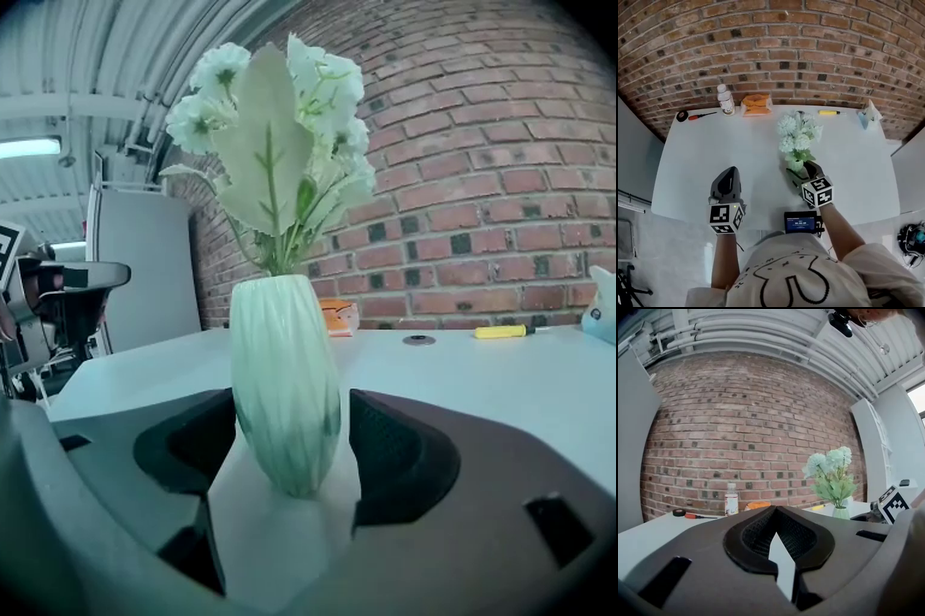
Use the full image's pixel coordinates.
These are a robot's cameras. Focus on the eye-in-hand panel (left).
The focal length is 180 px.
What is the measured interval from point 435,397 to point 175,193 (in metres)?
1.874

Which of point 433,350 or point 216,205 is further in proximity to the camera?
point 216,205

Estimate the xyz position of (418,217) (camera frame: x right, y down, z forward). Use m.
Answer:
(0.242, -0.194, 0.345)

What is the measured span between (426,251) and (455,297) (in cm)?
11.5

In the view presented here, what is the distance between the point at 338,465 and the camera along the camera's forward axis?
102 mm

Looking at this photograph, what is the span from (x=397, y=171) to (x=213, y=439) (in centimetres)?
52.6

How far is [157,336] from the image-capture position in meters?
0.734

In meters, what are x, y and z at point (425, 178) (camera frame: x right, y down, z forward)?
(0.260, -0.276, 0.314)

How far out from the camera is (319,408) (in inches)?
2.81

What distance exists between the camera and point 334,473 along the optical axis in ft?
0.318

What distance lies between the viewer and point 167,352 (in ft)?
1.364

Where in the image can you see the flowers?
(272, 109)

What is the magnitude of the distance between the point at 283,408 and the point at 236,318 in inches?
1.66

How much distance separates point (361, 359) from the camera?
0.894ft

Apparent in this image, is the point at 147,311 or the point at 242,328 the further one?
the point at 147,311

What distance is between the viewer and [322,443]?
73mm

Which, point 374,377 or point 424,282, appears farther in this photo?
point 424,282

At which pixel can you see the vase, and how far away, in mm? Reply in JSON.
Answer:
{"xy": [284, 385], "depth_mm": 68}

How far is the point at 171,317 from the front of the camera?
31.27 inches
